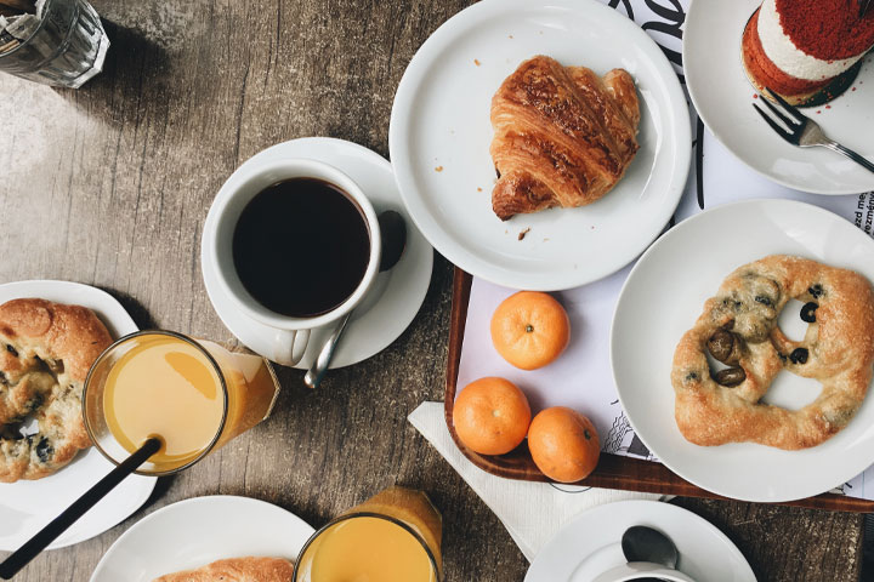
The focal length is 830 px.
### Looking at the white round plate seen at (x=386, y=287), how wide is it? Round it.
Close to 15 cm.

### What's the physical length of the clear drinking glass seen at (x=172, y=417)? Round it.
It comes to about 12 cm.

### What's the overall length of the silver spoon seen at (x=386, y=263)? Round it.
I make the silver spoon seen at (x=386, y=263) about 13 cm.

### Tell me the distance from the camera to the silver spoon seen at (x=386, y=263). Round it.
Its depth is about 54 cm.

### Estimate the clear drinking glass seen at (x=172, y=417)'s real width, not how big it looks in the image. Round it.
9 cm or so.

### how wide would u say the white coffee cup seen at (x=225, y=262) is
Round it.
Looks like 10 cm.

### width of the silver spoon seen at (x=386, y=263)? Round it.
About 3 cm across.

